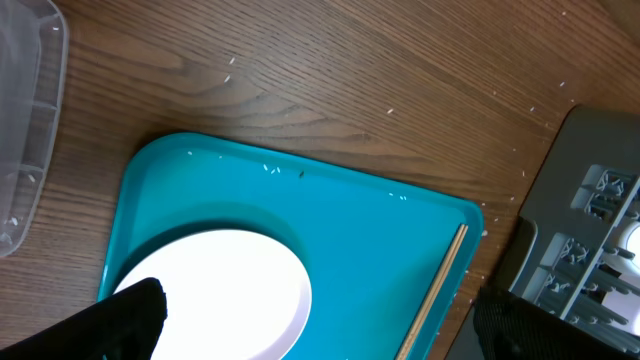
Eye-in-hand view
The white bowl near [232, 275] sits 233 mm from the gripper's fingertips.
The side of the gripper that the teal tray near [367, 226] is on is the right.
The arm's lateral step to align the jaws with the thin light wooden chopstick near [438, 280] is 157 mm right.
